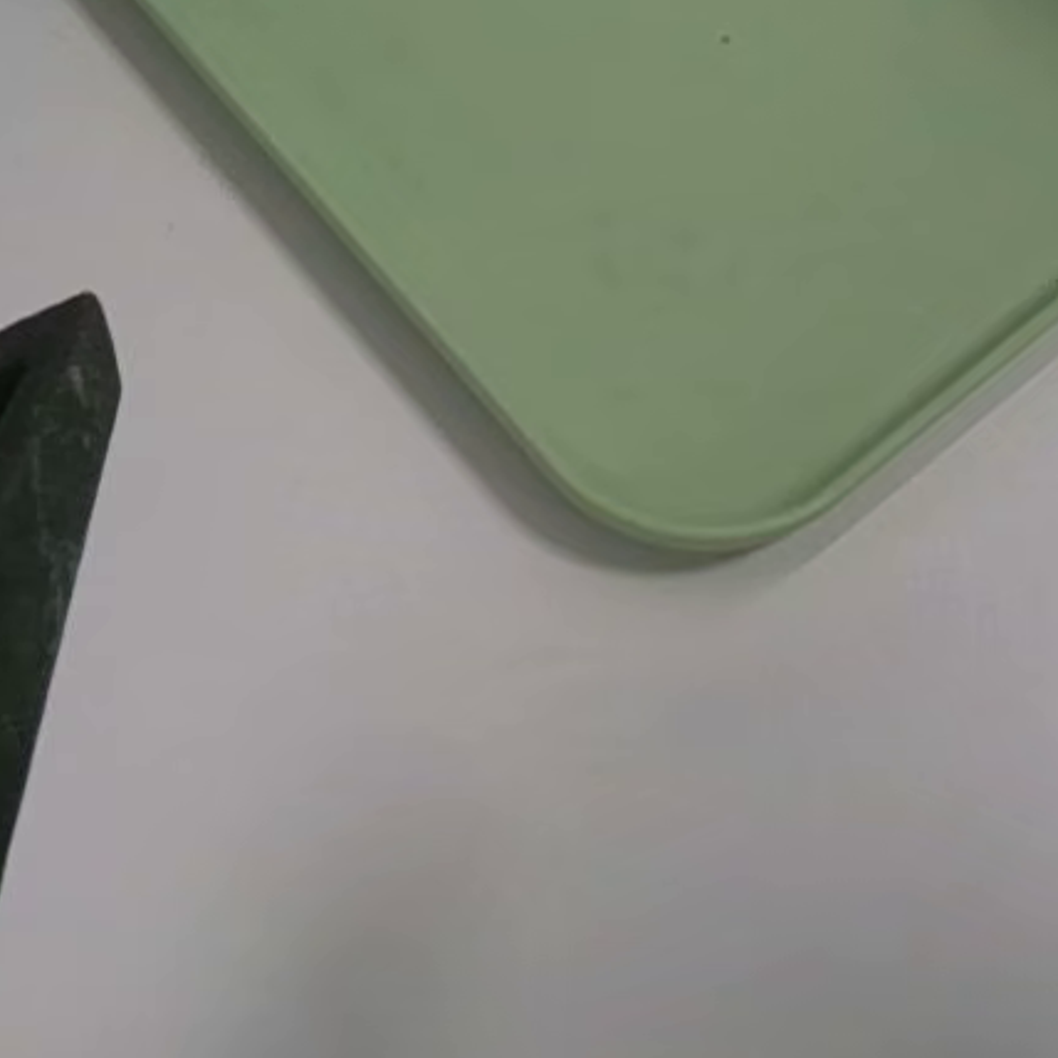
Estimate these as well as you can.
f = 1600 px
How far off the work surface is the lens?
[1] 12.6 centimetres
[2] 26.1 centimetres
[2]
